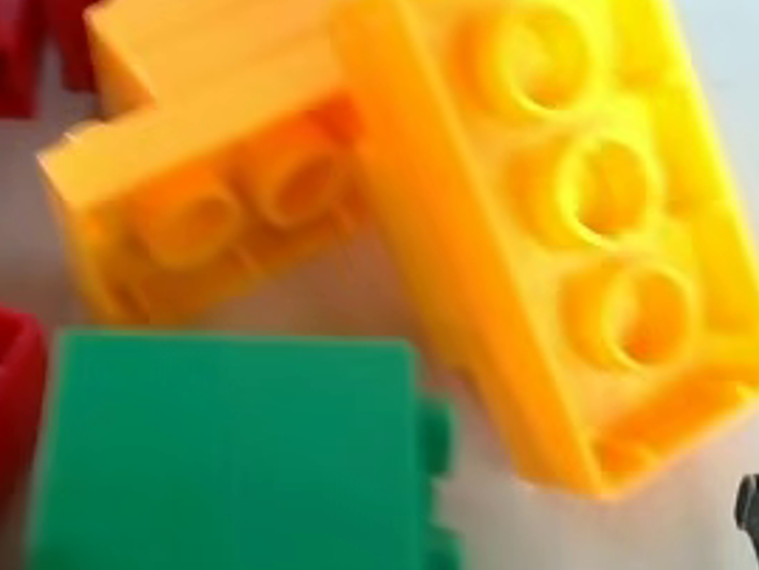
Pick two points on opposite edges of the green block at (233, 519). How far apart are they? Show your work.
Actual size: about 3.8 cm
Edge pixels: (32, 513), (438, 527)
Apparent size = sqrt((438 - 32)^2 + (527 - 513)^2) = 406 px
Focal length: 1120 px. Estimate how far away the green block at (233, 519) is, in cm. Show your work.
Depth = focal length * actual size / apparent size = 1120 * 3.8 / 406 = 10.5 cm
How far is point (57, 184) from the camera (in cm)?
12.5
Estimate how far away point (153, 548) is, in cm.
10.3
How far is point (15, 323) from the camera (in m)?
0.122
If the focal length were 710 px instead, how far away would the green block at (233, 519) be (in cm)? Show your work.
Depth = focal length * actual size / apparent size = 710 * 3.8 / 406 = 6.6 cm
